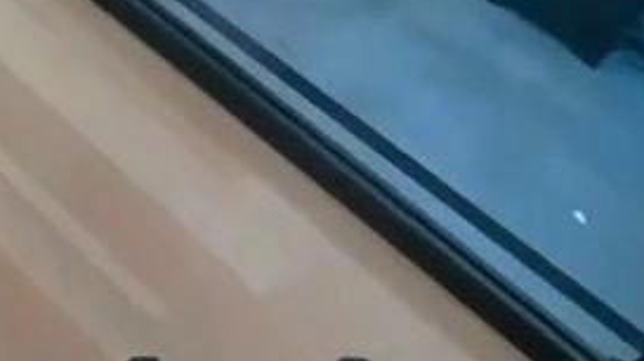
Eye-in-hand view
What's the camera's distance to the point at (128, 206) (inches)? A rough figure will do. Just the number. 17
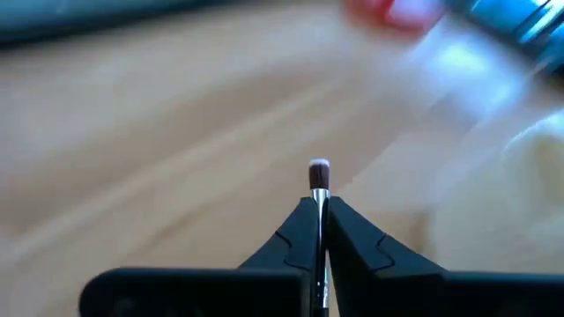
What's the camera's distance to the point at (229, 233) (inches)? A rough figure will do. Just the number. 7
